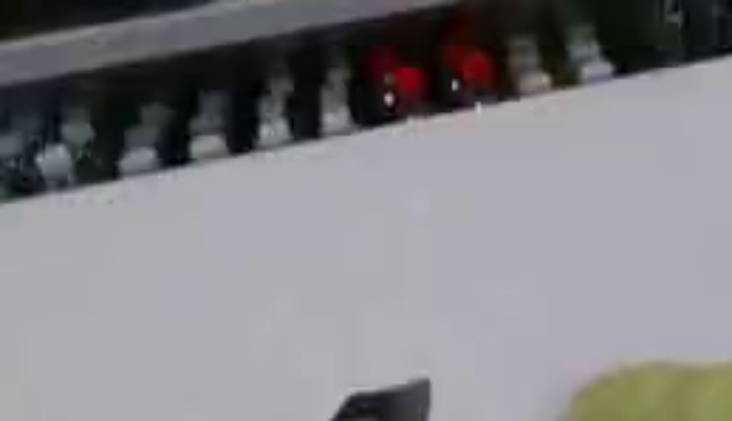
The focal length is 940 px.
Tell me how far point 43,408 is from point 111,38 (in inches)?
26.98

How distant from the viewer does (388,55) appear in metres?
1.074

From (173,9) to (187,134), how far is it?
0.635 feet

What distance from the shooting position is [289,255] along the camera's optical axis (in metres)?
0.392

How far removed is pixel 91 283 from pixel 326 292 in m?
0.103

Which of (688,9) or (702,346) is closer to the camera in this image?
(702,346)

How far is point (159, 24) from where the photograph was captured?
96.3 cm

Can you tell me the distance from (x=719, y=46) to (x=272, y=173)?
60.1 centimetres

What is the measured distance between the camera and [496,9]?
3.762 ft

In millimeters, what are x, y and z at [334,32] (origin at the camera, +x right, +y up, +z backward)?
(-33, 217, -1162)

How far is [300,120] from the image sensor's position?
42.66 inches

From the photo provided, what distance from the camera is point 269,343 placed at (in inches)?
13.54

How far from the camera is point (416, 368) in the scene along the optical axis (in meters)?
0.313

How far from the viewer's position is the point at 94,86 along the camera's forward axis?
1214 mm

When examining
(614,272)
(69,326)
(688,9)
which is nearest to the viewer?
(614,272)

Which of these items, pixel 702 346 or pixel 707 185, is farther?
pixel 707 185

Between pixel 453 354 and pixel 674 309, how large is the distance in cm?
7.6

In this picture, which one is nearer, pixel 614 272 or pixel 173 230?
pixel 614 272

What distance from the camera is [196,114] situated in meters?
1.162

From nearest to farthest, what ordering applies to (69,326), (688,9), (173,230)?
(69,326), (173,230), (688,9)

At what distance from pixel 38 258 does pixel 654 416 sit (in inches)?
11.04

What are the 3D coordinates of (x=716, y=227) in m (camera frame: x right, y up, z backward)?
(0.133, -0.007, -0.340)

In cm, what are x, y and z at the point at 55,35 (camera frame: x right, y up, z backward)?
(-29.0, 17.0, -97.0)
